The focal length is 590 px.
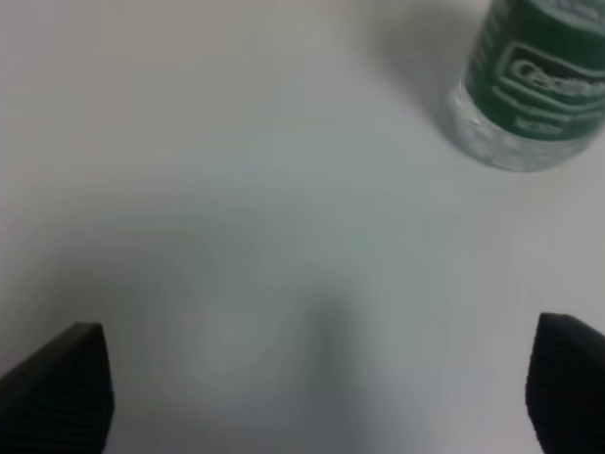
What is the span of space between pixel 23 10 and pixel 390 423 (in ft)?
0.735

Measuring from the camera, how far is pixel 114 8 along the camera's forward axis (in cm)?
26.1

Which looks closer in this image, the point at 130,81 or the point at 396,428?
the point at 396,428

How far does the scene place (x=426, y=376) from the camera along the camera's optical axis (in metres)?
0.181

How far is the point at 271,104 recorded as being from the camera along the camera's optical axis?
0.774ft

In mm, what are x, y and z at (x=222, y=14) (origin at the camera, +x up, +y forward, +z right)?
(93, 262, -35)

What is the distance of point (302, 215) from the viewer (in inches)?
8.23

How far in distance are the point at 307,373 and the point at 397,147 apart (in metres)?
0.095

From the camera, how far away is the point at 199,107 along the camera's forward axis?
233mm

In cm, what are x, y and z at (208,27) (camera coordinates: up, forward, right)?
(8.5, 25.7, -4.0)

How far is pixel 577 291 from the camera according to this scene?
19.8cm

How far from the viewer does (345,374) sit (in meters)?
0.180

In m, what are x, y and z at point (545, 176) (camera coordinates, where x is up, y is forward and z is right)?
(0.019, 0.223, 0.091)

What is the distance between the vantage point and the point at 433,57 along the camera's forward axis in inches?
10.02

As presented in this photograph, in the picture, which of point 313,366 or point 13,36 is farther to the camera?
point 13,36

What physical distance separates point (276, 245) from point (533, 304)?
0.086 metres

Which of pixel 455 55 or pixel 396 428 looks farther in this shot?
pixel 455 55

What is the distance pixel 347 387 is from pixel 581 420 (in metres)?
0.083

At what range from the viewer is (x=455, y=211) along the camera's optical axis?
0.699 ft

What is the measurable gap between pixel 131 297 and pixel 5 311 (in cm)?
3.8

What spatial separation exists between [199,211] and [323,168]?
48mm
